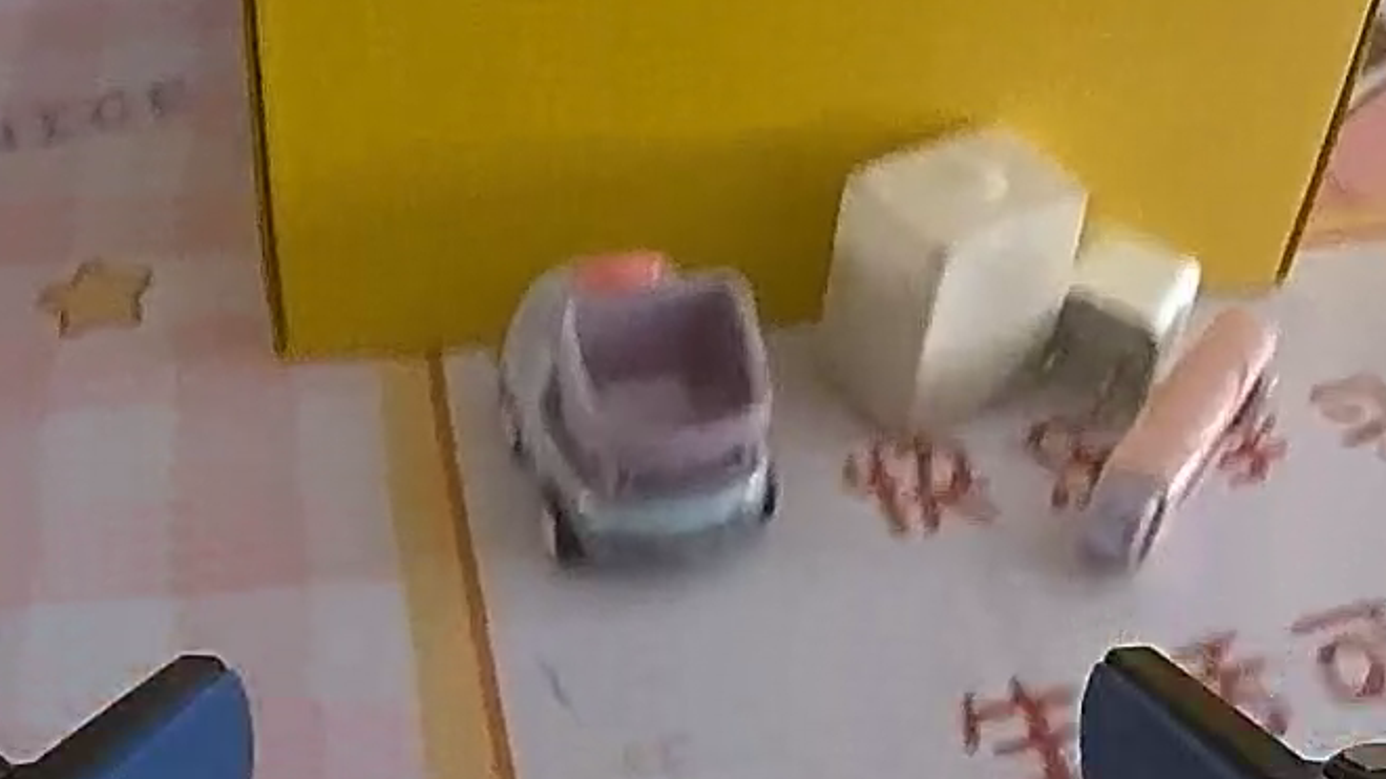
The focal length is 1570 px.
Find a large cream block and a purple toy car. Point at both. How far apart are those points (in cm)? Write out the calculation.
Large cream block: at (952, 280), depth ≈ 29.0 cm
Purple toy car: at (647, 416), depth ≈ 27.7 cm
Difference across the image ≈ 6.2 cm
Depth difference = 29.0 − 27.7 = 1.3 cm
Total distance = √(difference across the image² + depth difference²) = √(6.2² + 1.3²) = 6.3 cm
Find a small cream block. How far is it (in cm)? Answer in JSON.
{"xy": [1120, 322], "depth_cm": 31.5}
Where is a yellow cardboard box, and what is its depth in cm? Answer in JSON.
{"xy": [794, 28], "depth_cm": 29.3}
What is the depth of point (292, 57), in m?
0.276
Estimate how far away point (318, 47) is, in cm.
27.6
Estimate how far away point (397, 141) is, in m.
0.292
